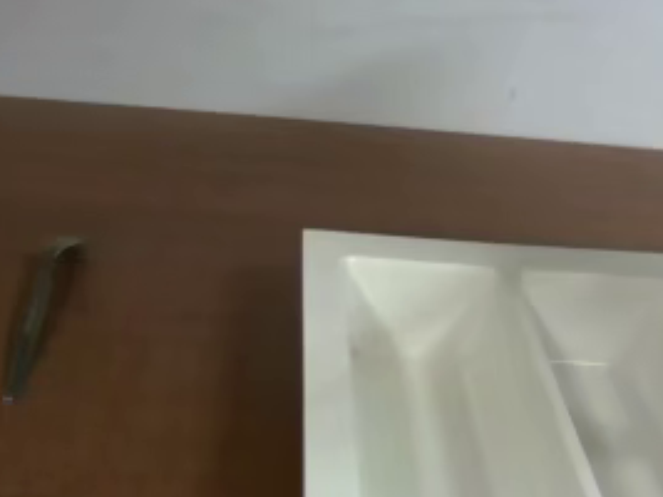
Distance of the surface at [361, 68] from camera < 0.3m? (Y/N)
N
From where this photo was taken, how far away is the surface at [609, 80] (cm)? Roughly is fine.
~61cm
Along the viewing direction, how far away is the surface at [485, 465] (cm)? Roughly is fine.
~32cm
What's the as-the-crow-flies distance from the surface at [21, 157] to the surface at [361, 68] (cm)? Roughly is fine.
~25cm
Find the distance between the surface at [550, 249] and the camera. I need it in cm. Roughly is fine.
~38cm
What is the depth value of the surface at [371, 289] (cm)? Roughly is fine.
~36cm
